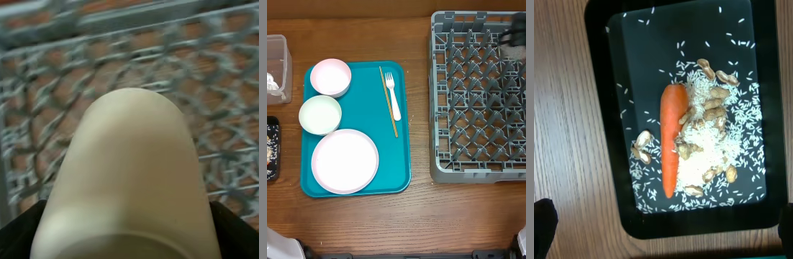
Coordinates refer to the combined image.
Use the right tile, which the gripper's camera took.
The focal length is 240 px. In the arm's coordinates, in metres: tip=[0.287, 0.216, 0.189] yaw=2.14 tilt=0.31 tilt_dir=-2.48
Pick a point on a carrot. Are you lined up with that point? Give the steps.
Carrot: pixel (670, 139)
Where the gripper would land: (672, 138)
Error right in the image ≈ -0.002 m
Error up in the image ≈ -0.003 m
Image right, in the arm's axes = (cos(yaw), sin(yaw)) = (cos(2.14), sin(2.14)) = (-0.539, 0.842)
Image up, in the arm's axes = (-sin(yaw), cos(yaw)) = (-0.842, -0.539)
Move = error right × image right + error up × image up = -0.002 × (-0.539, 0.842) + (-0.003) × (-0.842, -0.539) = (0.004, 0.000) m
Target = tip + move = (0.287, 0.216) + (0.004, 0.000) = (0.291, 0.216) m
Length of the move = √(0.004² + 0.000²) = 0.004 m
Lined up (within 0.02 m)? 0.004 < 0.02, so yes
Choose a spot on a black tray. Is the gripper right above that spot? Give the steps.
Black tray: pixel (609, 107)
Where the gripper would land: (672, 138)
Error right in the image ≈ -0.074 m
Error up in the image ≈ 0.032 m
Image right, in the arm's axes = (cos(yaw), sin(yaw)) = (cos(2.14), sin(2.14)) = (-0.539, 0.842)
Image up, in the arm's axes = (-sin(yaw), cos(yaw)) = (-0.842, -0.539)
Move = error right × image right + error up × image up = -0.074 × (-0.539, 0.842) + 0.032 × (-0.842, -0.539) = (0.013, -0.080) m
Target = tip + move = (0.287, 0.216) + (0.013, -0.080) = (0.300, 0.136) m
Length of the move = √(0.013² + (-0.080)²) = 0.081 m
Lined up (within 0.02 m)? 0.081 ≥ 0.02, so no
